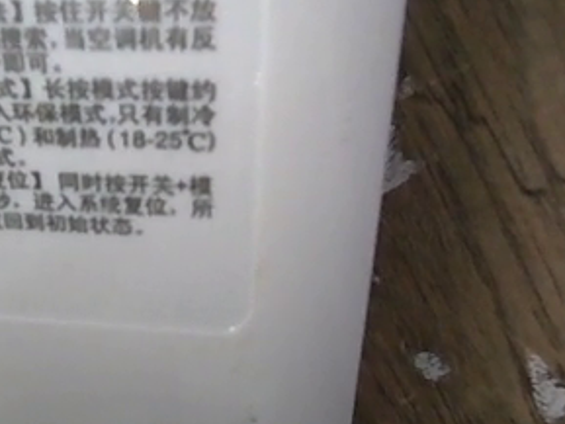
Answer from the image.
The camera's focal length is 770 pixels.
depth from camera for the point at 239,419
I'd estimate 0.08 m.
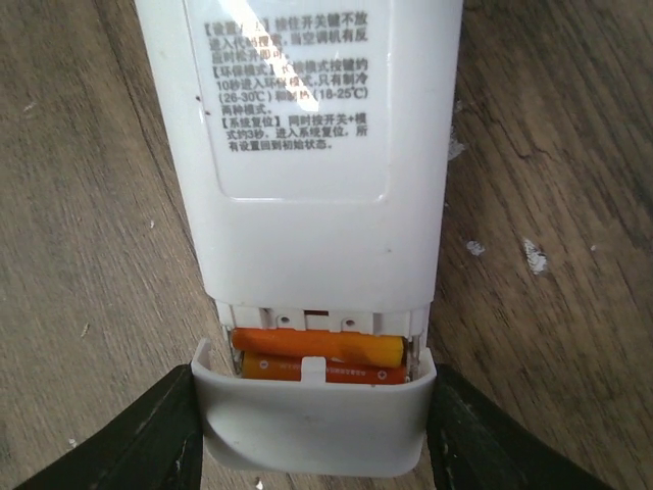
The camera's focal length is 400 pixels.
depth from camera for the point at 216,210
I'd estimate 0.08 m.
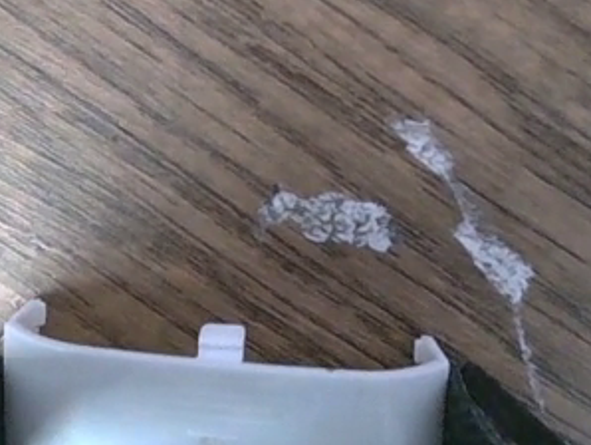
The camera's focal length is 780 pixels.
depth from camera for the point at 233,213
I'd estimate 0.10 m.
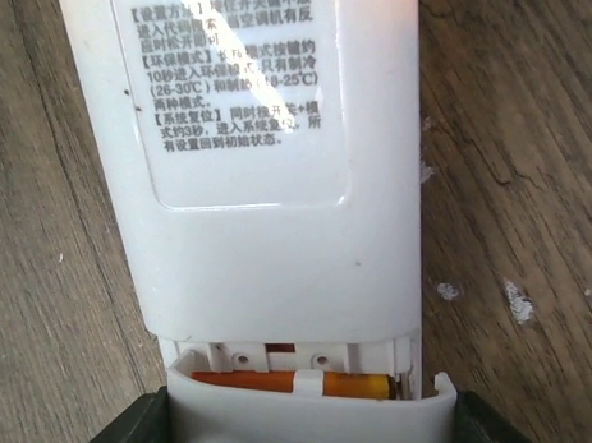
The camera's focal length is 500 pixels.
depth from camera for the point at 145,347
I'd estimate 0.13 m.
